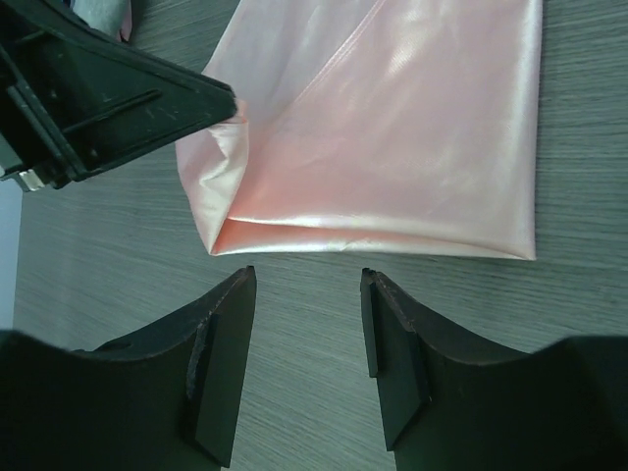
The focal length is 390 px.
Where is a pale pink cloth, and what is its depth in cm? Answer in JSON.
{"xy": [387, 139], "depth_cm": 24.2}
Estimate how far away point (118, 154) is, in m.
0.194
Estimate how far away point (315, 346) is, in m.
0.271
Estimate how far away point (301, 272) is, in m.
0.281
